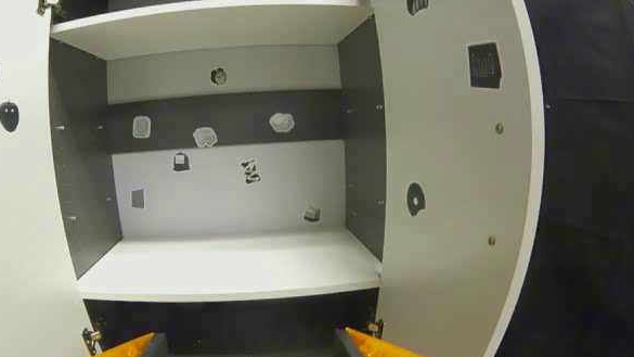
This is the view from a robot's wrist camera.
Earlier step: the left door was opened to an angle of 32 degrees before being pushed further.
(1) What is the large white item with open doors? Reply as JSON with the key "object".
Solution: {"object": "cabinet"}
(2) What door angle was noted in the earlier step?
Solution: 32 degrees
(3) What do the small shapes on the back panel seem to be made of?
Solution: They look like flat paper or vinyl stickers.
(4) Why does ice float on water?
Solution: Ice floats because it is less dense than liquid water.
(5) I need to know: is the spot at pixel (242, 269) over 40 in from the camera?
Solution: No
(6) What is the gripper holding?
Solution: Nothing
